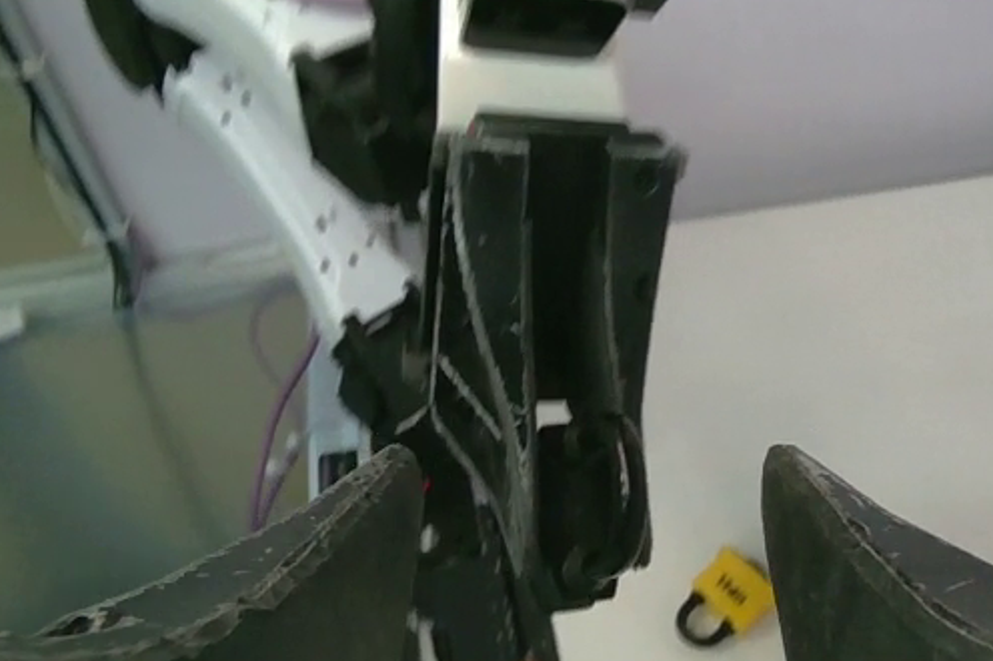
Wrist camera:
Estimate the left/right move needed to align the gripper with the small yellow padlock.
[1] 9 cm to the right
[2] 9 cm to the left
1

If I'm looking through this camera, how far away is the small yellow padlock?
[1] 196 cm
[2] 370 cm
[3] 55 cm
[4] 103 cm
3

